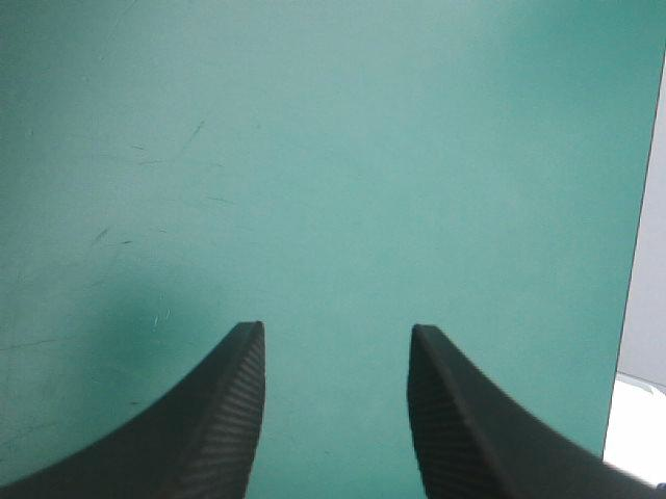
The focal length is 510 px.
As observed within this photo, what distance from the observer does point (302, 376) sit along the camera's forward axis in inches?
12.82

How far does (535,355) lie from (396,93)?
223 millimetres

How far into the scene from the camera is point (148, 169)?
0.305 metres

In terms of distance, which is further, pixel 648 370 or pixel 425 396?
pixel 648 370

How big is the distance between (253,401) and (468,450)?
1.86 inches

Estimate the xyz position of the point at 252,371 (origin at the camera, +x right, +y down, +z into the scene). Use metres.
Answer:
(-0.016, 0.030, 0.104)

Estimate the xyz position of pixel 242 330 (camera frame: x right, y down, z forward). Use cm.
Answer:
(-1.9, 2.3, 11.3)

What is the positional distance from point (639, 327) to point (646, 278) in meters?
0.050

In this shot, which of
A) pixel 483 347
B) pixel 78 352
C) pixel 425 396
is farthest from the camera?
pixel 483 347

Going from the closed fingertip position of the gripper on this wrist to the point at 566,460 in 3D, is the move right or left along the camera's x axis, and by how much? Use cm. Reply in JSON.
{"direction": "right", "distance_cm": 3.0}

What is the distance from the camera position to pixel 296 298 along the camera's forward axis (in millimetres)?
330

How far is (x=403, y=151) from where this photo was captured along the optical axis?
370mm

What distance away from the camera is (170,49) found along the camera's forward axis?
1.042ft

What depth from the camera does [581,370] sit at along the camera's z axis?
40.8cm

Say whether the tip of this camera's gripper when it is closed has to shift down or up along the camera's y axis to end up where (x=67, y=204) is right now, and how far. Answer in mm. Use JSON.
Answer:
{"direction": "up", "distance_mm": 44}

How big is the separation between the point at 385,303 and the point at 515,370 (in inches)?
4.68

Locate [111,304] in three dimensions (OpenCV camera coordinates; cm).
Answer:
(-12.3, 4.4, 29.0)

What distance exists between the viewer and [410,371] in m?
0.119

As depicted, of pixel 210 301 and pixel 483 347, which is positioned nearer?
pixel 210 301

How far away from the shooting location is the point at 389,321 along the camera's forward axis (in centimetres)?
35.2

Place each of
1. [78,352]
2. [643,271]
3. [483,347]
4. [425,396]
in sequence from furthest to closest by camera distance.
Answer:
1. [643,271]
2. [483,347]
3. [78,352]
4. [425,396]

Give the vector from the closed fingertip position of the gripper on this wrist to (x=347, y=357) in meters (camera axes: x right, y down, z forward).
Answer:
(0.009, 0.054, 0.216)

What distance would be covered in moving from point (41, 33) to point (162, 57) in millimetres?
65

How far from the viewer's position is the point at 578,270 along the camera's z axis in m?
0.417

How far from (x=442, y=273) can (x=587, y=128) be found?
189mm

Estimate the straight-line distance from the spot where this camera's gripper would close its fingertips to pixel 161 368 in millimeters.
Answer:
206

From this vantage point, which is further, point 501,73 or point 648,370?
point 648,370
